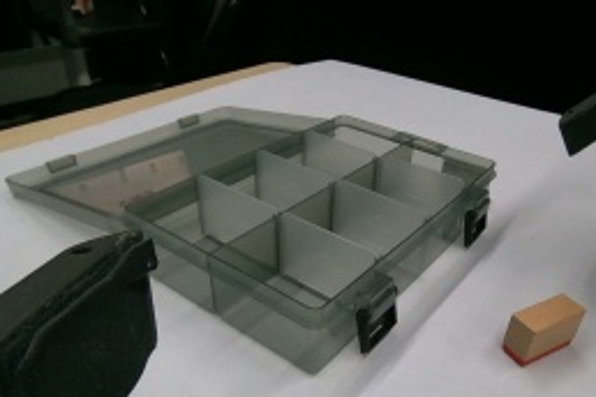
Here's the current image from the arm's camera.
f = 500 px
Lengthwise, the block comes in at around 44 mm.
